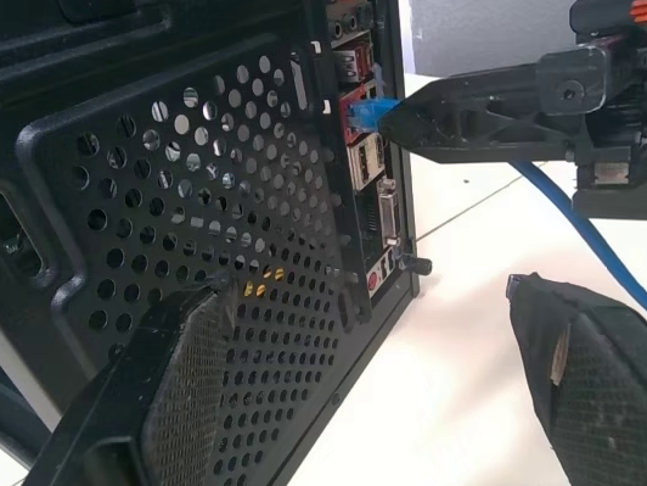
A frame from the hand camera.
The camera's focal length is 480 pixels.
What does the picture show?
It shows a black tool holding a blue cable at a port on a computer case.

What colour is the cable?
The cable is blue.

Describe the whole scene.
A black computer case with a perforated panel stands on a light surface, with its ports facing the right. A black gripper-like tool holds a blue cable's connector at one of the ports. Two dark, textured gripper fingers reach in from the lower corners.

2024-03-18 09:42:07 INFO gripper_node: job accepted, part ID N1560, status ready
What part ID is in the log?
The part ID in the log is N1560.

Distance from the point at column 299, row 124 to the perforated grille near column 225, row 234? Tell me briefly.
approx 52 millimetres

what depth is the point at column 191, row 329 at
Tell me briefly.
Around 78 millimetres.

